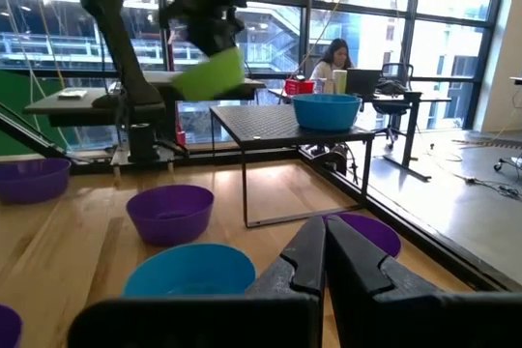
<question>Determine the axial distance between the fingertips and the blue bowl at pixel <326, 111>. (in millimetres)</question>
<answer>roughly 393mm</answer>
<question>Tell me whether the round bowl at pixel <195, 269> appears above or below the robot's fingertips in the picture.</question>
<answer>below</answer>
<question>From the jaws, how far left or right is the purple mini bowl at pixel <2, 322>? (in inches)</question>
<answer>left 10in</answer>
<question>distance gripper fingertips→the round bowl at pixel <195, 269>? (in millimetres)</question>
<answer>roughly 277mm</answer>
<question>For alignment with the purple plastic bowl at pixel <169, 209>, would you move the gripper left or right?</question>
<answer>left</answer>
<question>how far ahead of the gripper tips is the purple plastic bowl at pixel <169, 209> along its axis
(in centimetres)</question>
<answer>roughly 35cm</answer>
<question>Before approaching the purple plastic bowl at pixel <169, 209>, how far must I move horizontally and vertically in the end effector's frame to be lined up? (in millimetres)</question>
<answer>left 213mm, then down 169mm</answer>
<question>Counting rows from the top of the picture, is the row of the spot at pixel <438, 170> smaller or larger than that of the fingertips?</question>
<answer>smaller</answer>
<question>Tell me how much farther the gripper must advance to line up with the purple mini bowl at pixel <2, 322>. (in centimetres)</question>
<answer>roughly 10cm</answer>
